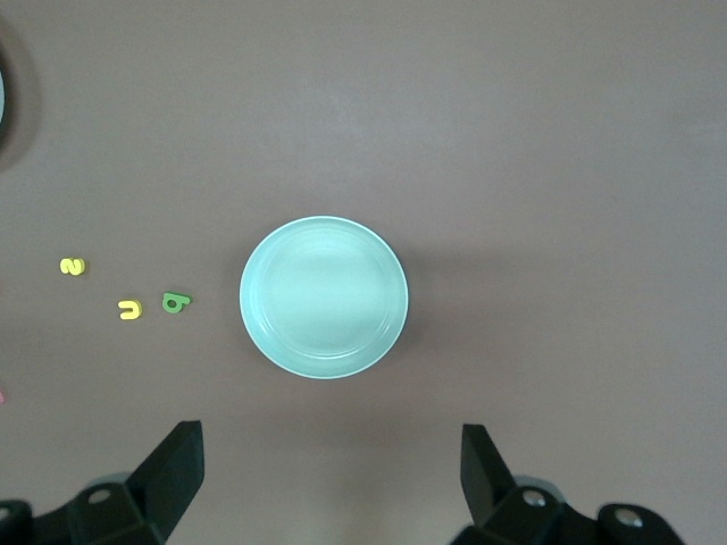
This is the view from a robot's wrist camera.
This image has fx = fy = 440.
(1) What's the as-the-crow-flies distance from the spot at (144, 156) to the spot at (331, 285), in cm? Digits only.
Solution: 26.5
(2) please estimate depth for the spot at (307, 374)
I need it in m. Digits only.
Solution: 0.539
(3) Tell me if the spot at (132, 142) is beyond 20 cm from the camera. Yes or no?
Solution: Yes.
